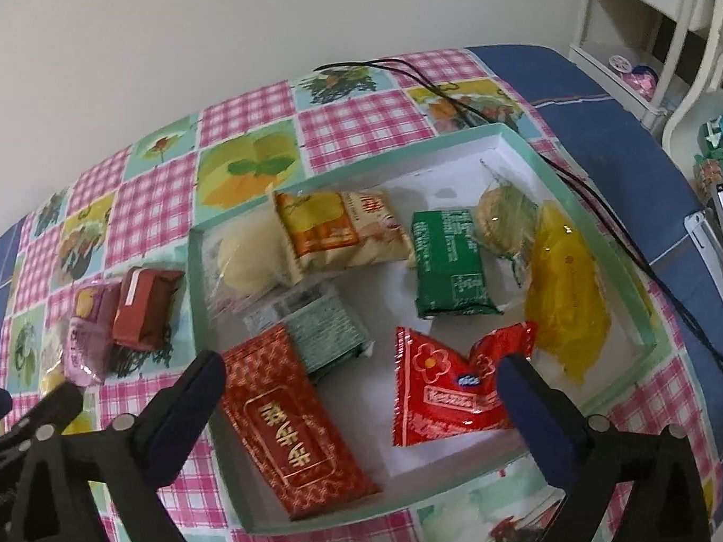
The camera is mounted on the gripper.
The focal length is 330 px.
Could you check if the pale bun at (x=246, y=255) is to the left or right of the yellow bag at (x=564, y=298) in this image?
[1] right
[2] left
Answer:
2
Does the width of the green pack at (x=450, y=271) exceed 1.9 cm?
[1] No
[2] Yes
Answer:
2
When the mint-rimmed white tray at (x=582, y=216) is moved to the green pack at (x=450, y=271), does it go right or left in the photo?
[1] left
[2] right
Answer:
1
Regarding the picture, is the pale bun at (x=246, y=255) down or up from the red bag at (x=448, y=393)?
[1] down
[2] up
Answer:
2
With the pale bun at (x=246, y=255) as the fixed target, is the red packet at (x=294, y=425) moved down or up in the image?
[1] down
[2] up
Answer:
2
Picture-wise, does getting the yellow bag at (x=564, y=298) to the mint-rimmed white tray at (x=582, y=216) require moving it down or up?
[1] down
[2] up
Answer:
2
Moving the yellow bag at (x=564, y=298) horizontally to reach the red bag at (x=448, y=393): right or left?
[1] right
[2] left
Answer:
2
